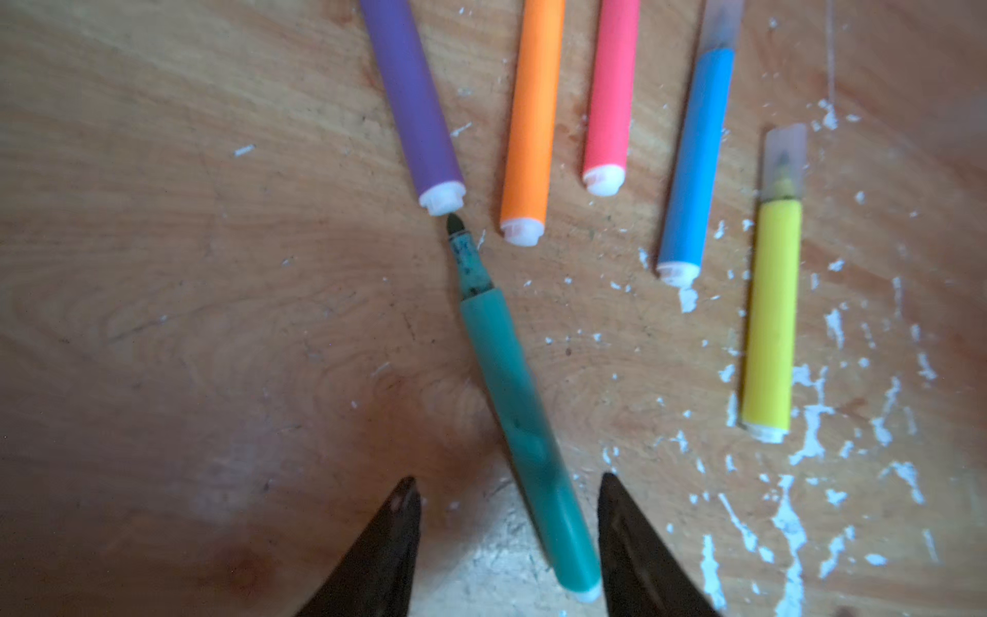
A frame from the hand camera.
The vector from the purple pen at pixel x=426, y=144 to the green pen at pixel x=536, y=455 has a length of 0.10 m.
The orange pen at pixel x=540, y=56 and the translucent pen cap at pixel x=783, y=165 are 0.13 m apart.
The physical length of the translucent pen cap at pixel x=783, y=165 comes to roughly 0.03 m.
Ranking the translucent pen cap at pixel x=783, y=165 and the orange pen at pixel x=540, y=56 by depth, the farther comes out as the translucent pen cap.
